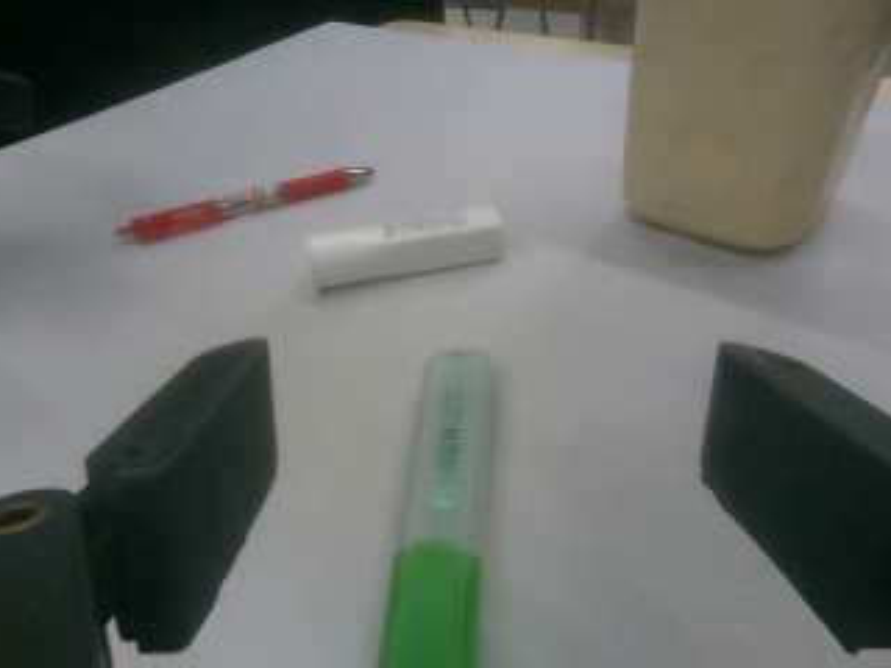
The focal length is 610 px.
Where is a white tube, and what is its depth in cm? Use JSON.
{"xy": [424, 243], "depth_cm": 27.0}
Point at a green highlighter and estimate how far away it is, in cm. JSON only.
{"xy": [432, 616], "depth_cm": 14.8}
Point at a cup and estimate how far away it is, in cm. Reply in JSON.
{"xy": [755, 70], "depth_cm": 21.8}
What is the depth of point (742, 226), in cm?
25.6
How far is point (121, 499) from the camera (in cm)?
6.3
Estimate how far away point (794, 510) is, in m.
0.078
